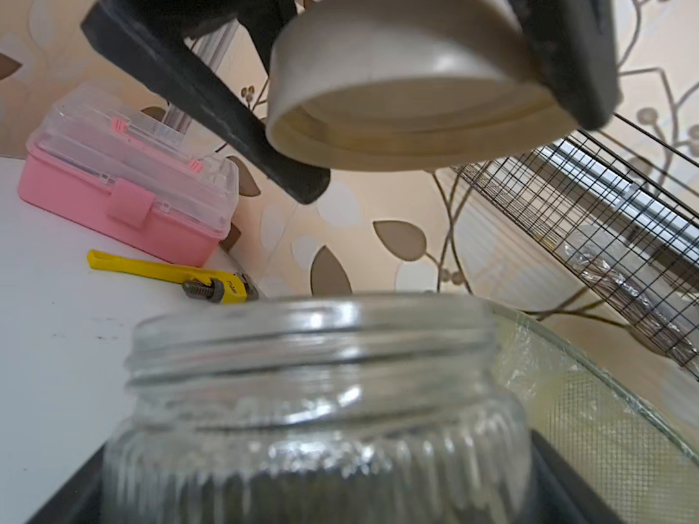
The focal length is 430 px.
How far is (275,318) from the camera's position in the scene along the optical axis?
69mm

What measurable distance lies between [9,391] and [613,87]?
0.451 metres

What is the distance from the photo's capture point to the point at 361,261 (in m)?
0.664

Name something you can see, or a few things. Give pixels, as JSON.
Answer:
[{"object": "jar", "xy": [313, 403]}]

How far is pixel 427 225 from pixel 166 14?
527 millimetres

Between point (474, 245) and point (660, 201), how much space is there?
20.0cm

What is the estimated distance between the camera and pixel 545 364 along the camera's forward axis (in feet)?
1.236

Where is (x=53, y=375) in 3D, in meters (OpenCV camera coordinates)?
(-0.271, 0.095, 0.387)

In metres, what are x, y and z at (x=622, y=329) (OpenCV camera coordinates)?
(0.303, 0.068, 0.520)

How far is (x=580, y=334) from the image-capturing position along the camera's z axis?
54.1 cm

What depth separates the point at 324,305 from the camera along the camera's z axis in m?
0.071

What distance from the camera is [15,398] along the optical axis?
0.353 metres

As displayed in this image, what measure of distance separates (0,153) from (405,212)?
64.0 centimetres

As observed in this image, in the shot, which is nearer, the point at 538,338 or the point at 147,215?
the point at 538,338

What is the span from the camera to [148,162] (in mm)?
552

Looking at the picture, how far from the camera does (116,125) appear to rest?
0.559 metres

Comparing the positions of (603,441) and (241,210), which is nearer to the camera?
(603,441)

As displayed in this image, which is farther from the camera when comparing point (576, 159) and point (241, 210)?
point (241, 210)
